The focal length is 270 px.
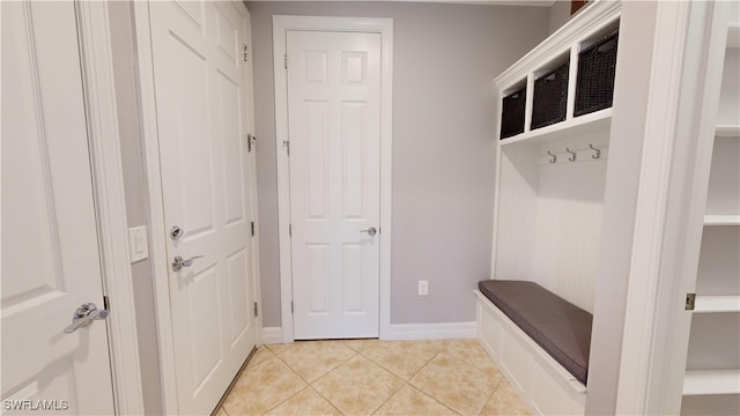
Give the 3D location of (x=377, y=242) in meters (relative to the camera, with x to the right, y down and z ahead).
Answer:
(0.06, 0.27, 2.18)

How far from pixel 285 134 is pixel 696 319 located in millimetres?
2387

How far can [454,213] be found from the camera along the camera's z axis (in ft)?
7.22

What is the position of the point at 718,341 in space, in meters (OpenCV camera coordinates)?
(1.42, 0.54, 1.12)

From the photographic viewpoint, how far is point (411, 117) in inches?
83.1

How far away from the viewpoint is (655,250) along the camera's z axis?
33.4 inches

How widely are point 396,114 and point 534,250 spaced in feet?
5.03

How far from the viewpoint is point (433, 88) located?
210 centimetres

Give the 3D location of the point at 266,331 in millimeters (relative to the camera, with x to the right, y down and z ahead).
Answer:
(-827, 984, 2193)

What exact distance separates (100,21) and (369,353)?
222 centimetres

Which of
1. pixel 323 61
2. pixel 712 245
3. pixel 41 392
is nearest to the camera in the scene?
pixel 41 392

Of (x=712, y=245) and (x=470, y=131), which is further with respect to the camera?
(x=470, y=131)

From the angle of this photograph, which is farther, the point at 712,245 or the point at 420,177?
the point at 420,177

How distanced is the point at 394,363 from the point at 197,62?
2.17m

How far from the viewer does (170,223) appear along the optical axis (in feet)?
3.83

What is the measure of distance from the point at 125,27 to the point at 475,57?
2080mm

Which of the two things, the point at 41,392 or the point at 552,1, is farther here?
the point at 552,1

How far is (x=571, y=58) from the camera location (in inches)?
53.2

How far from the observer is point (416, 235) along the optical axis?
2205 mm

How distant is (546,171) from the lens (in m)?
2.08

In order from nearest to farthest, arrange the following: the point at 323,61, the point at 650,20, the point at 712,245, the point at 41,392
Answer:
the point at 41,392, the point at 650,20, the point at 712,245, the point at 323,61

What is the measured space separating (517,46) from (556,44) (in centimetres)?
76

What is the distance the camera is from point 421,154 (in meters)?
2.14
